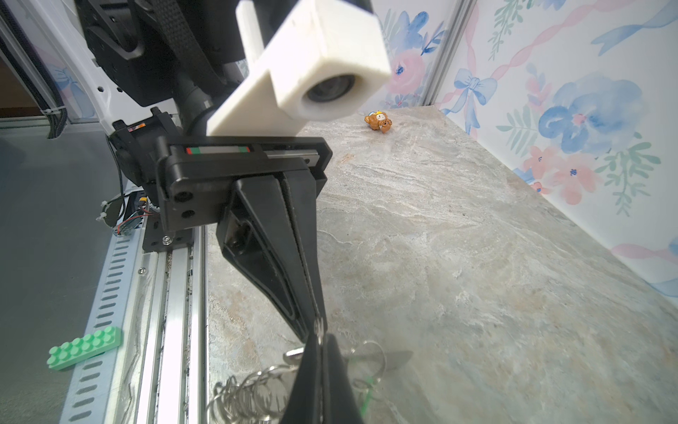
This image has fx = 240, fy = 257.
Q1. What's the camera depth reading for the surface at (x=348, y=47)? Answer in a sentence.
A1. The camera is 0.071m from the surface at (x=348, y=47).

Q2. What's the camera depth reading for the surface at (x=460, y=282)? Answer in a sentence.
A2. The camera is 0.386m from the surface at (x=460, y=282).

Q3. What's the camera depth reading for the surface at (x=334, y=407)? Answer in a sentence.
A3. The camera is 0.061m from the surface at (x=334, y=407).

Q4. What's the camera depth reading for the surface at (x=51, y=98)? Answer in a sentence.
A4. The camera is 0.527m from the surface at (x=51, y=98).

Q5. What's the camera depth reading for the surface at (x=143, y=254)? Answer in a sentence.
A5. The camera is 0.365m from the surface at (x=143, y=254).

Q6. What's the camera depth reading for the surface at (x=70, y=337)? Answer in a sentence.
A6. The camera is 0.286m from the surface at (x=70, y=337).

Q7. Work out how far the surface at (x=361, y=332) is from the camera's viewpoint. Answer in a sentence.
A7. It's roughly 0.321m from the lens.

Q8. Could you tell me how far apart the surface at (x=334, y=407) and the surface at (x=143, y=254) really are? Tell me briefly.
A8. Somewhere around 0.414m.

